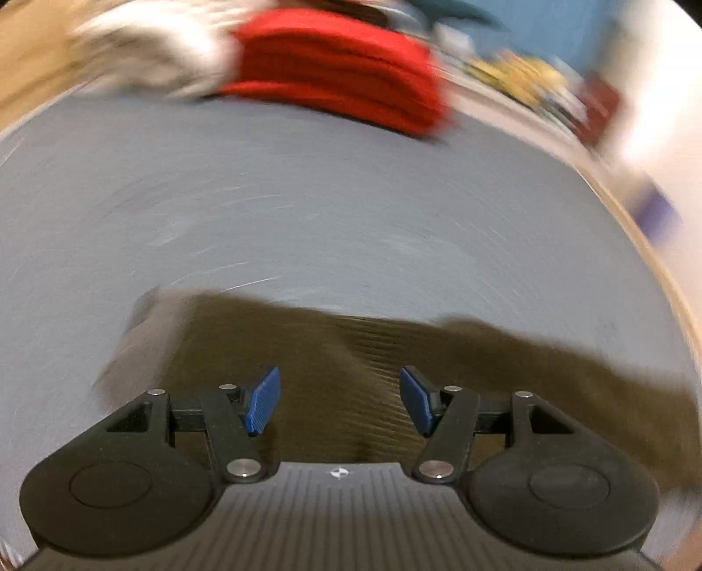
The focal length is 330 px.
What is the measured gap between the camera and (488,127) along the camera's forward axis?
45.56 inches

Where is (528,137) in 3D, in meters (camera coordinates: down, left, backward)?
(-0.687, -0.814, -1.155)

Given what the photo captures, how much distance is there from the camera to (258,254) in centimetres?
39.5

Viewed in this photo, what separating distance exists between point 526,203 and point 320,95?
23.18 inches

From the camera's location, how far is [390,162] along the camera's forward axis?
0.652m

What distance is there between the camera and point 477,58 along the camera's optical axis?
137.6cm

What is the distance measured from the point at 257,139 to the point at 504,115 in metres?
1.092

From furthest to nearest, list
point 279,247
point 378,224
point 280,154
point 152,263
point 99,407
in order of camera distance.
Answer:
point 280,154
point 378,224
point 279,247
point 152,263
point 99,407

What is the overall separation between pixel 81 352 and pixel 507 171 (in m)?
1.032

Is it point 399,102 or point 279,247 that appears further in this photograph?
point 399,102

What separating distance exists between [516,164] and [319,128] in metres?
0.665

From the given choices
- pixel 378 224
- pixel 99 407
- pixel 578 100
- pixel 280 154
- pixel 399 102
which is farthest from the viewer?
pixel 578 100

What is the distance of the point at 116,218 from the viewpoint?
37.6cm

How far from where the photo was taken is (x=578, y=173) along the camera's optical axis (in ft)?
3.889

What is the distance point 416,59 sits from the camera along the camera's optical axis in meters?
0.636

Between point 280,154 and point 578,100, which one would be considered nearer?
point 280,154

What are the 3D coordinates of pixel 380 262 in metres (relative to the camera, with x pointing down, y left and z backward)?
(-0.040, -0.049, -0.437)

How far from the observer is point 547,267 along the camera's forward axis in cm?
54.8

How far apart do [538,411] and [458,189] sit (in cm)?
65.4

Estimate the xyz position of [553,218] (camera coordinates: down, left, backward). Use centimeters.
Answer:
(-19.4, -54.9, -71.2)

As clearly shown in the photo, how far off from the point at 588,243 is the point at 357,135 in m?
0.672

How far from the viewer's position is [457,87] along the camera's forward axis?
1075 millimetres

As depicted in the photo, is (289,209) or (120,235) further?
(289,209)
